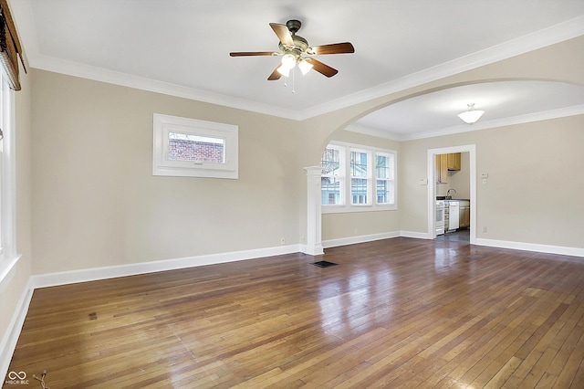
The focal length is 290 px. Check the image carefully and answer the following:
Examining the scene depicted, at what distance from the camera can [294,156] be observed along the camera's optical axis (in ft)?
18.6

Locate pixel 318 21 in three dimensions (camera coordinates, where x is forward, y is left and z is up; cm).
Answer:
(265, -25, 159)

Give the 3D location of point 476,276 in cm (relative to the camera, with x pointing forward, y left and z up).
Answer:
(400, -258, -114)

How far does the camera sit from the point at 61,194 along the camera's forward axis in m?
3.49

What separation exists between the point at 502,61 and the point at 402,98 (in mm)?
1179

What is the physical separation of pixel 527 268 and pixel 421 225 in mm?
3156

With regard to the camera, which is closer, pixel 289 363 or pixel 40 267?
pixel 289 363

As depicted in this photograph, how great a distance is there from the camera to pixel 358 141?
6.93m

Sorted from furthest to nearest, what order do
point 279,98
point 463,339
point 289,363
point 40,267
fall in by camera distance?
1. point 279,98
2. point 40,267
3. point 463,339
4. point 289,363

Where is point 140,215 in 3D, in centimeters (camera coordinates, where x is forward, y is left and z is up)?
(400, 211, -29)

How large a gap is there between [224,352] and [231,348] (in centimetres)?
7

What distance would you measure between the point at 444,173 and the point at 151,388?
952 cm

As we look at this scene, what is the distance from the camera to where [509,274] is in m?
4.10

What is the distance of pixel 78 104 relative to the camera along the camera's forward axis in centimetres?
361

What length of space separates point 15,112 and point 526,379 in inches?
174

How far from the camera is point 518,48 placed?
9.57 feet

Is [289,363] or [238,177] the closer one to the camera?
[289,363]

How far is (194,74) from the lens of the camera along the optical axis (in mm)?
3846

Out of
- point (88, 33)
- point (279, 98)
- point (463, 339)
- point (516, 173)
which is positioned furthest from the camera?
point (516, 173)

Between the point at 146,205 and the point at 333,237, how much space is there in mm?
3878

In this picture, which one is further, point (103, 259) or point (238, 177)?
point (238, 177)

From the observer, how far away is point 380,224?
7449 mm

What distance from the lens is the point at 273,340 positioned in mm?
2232
